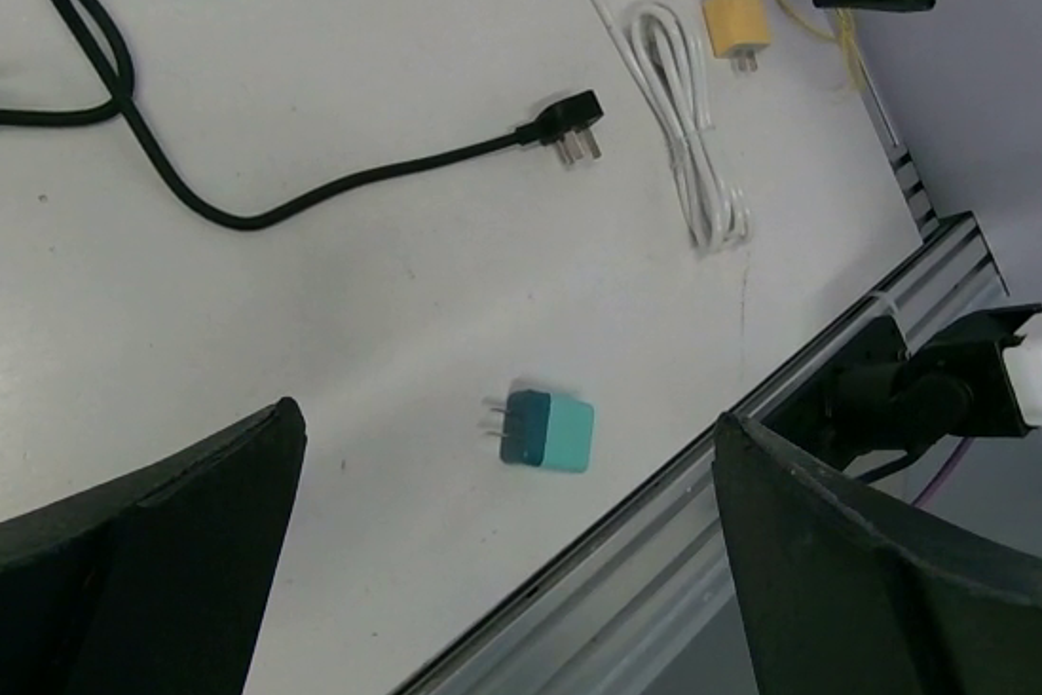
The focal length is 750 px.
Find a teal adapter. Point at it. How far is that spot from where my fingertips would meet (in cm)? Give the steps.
Where the fingertips would meet: pixel (506, 425), depth: about 14.9 cm
Teal adapter: pixel (549, 430), depth: about 40.6 cm
Forward = object depth - fingertip depth = 40.6 - 14.9 = 25.7 cm
Right of the fingertips: about 1.3 cm
Down from the fingertips: about 3.3 cm
Distance = sqrt(forward^2 + right^2 + down^2) = sqrt(25.7^2 + 1.3^2 + 3.3^2) = 25.9 cm
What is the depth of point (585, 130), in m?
0.46
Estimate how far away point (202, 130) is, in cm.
35.9
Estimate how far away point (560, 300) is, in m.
0.46
